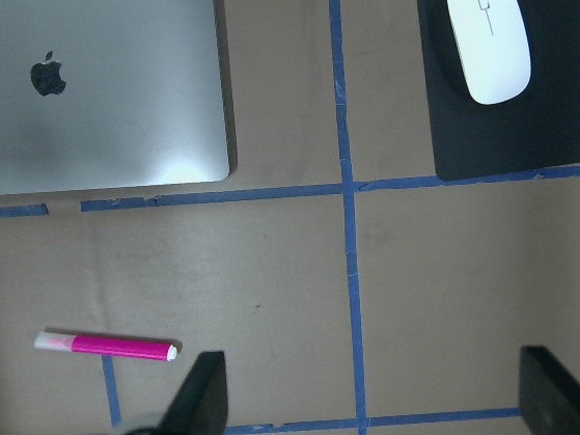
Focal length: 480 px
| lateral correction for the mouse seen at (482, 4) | Right. |
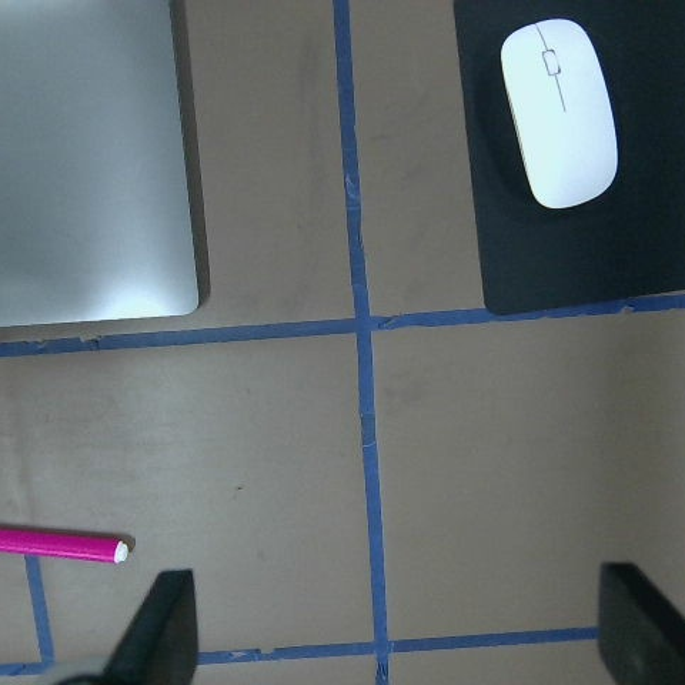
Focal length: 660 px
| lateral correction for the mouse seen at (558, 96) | Right. |
